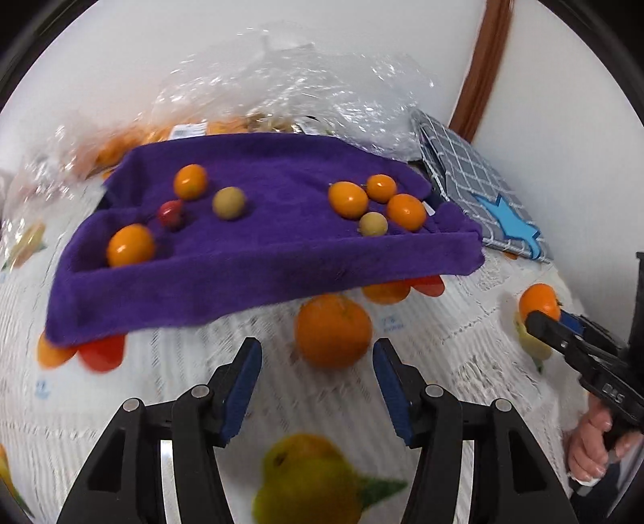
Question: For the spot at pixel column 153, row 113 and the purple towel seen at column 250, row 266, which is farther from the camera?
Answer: the spot at pixel column 153, row 113

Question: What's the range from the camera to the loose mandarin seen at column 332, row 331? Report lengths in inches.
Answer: 4.6 in

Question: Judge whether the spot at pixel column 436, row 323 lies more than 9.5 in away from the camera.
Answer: no

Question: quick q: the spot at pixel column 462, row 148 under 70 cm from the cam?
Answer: yes

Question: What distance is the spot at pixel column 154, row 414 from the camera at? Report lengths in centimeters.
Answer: 6.0 cm

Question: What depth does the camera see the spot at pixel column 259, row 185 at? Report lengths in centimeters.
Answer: 23.3 cm

